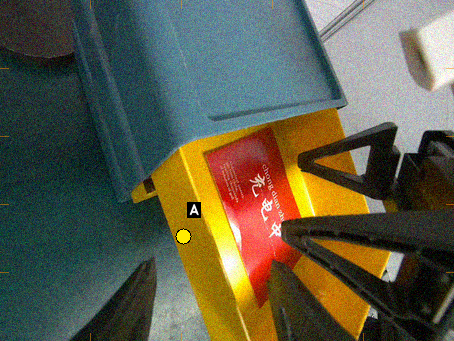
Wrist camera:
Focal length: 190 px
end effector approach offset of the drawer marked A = 0.9 inches
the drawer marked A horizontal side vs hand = left
